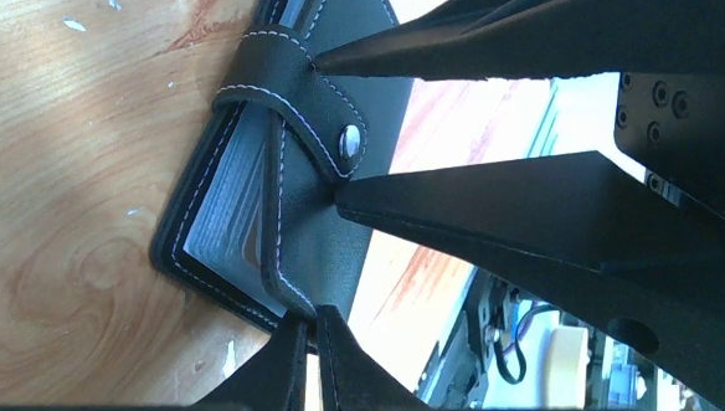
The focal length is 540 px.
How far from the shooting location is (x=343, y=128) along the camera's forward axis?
0.146m

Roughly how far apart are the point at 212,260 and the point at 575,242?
80 mm

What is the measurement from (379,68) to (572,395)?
701 mm

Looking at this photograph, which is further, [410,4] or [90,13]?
[410,4]

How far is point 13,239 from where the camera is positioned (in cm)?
8.9

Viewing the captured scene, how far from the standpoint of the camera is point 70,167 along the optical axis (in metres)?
0.099

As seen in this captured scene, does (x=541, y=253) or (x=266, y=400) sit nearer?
(x=266, y=400)

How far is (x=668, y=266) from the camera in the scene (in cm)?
10.6

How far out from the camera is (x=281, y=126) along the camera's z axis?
12.7 cm

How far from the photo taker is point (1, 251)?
87 mm

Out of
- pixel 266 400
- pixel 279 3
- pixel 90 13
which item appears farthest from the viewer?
pixel 279 3

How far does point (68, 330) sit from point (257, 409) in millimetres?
48

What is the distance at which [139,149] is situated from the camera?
0.114 metres

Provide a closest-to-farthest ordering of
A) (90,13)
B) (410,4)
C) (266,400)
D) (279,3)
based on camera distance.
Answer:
(266,400)
(90,13)
(279,3)
(410,4)

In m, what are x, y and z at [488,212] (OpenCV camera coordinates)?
(0.029, 0.002, 0.129)

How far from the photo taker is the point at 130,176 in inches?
4.40

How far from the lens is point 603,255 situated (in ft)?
0.358

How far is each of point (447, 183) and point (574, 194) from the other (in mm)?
31

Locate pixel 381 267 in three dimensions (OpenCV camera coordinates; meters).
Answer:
(0.008, 0.027, 0.231)

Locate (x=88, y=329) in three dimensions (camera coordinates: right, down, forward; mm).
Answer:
(-56, 25, 103)

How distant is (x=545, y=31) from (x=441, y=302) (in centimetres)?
22.9

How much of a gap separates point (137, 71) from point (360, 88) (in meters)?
0.067

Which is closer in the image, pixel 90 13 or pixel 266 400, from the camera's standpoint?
pixel 266 400
